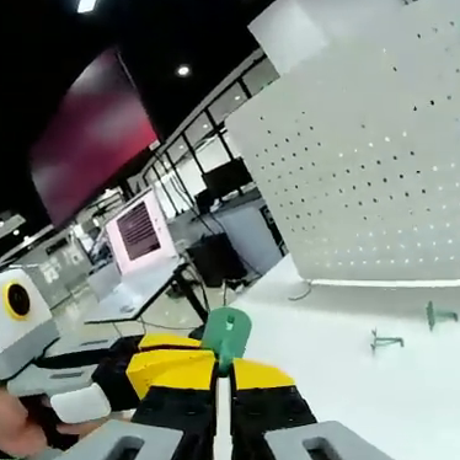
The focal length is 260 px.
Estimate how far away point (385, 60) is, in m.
0.206
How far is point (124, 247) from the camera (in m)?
0.887
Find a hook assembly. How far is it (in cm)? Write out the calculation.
Location: (226, 331)
Opposite edges: (202, 334), (245, 347)
Size in the image = sqrt((245 - 202)^2 + (347 - 334)^2) = 45 px
Real size: about 2.4 cm
Depth = focal length * real size / size in the image = 260 * 2.4 / 45 = 13.9 cm
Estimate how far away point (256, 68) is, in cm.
322.2
